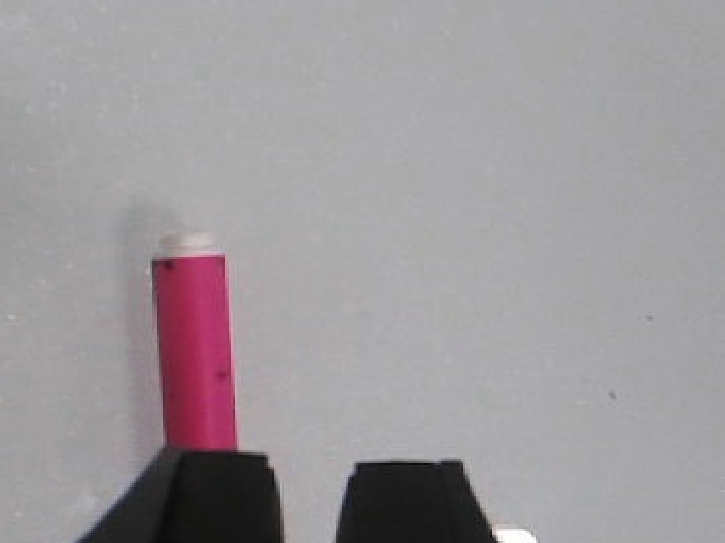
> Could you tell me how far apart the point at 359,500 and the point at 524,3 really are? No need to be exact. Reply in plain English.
Looks like 175 mm.
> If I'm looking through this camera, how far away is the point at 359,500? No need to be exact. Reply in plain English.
About 103 mm.
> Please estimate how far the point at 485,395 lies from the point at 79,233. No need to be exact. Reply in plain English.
I get 102 mm.
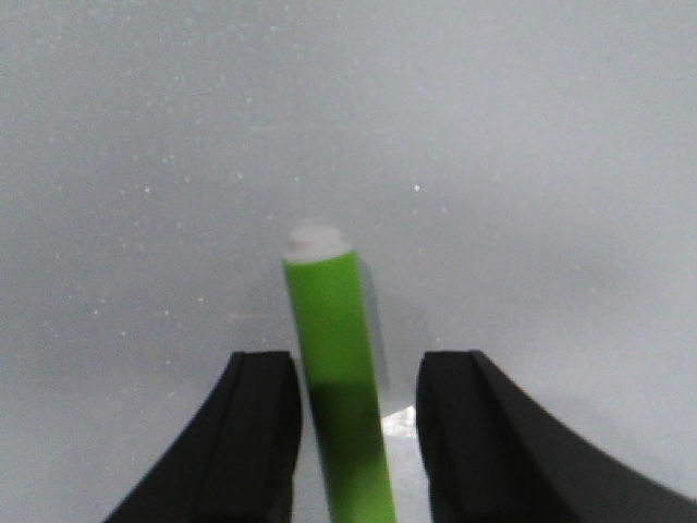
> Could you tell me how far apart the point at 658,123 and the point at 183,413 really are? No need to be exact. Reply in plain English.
Looks like 124 mm.
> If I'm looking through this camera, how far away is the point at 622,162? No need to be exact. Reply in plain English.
About 119 mm.
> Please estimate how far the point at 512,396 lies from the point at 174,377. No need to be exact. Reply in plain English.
I get 75 mm.
